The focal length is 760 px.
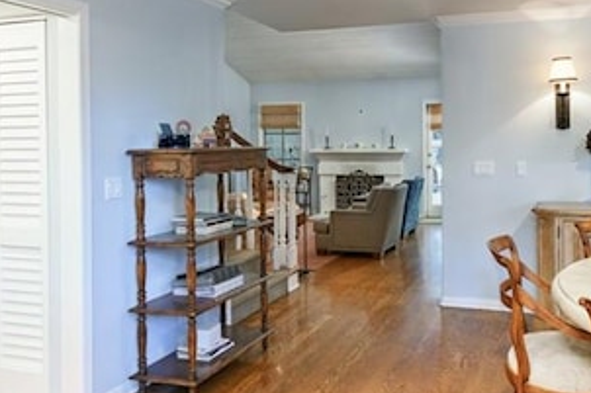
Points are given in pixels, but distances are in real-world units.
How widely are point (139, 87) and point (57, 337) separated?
4.45 feet

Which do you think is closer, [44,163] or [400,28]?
[44,163]

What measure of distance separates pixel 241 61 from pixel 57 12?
8515 millimetres

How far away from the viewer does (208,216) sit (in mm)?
4349

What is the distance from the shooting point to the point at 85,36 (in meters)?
3.48

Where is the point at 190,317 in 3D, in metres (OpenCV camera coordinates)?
(-0.53, 0.62, 3.79)

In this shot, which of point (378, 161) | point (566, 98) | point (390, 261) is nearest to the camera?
point (566, 98)

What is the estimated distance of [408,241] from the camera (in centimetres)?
1040

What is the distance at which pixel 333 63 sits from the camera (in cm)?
1162

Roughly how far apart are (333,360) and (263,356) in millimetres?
446

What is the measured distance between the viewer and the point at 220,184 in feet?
16.0

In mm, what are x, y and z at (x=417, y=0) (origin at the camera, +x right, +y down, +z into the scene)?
(793, -1269, 5095)

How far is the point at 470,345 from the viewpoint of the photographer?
481 cm

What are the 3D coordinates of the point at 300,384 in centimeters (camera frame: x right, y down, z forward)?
(3, 102, 405)

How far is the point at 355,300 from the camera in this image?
6.35 meters

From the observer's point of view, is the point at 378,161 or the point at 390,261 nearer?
the point at 390,261

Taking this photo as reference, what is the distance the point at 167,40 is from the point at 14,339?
1.82 meters

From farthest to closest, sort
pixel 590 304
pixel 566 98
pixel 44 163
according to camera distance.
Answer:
pixel 566 98, pixel 44 163, pixel 590 304

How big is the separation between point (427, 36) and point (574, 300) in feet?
25.4

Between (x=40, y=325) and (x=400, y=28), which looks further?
(x=400, y=28)

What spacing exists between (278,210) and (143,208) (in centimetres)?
308

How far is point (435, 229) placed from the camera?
11.9 metres

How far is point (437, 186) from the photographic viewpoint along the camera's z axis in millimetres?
13573
